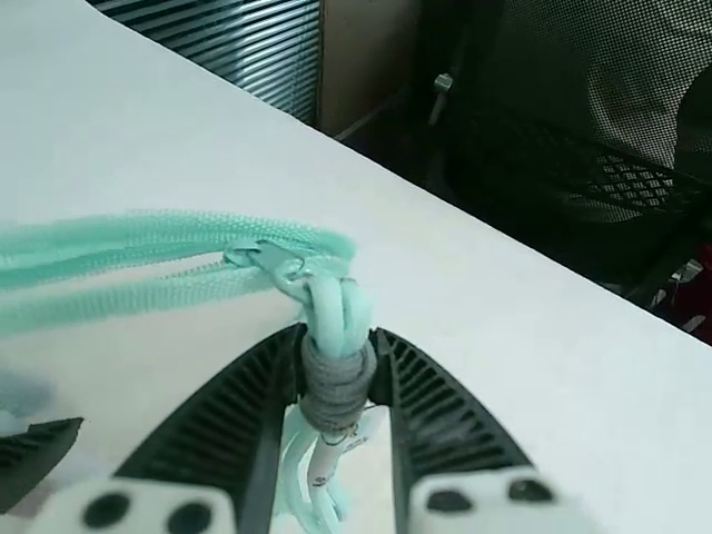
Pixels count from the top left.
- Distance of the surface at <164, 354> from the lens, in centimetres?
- 33.4 cm
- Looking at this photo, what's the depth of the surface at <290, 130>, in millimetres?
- 523 mm
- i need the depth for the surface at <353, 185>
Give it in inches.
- 19.1 in
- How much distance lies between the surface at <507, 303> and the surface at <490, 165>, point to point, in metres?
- 0.350 m
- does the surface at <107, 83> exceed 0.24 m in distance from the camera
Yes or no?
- yes
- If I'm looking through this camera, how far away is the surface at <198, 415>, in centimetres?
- 9.5 cm
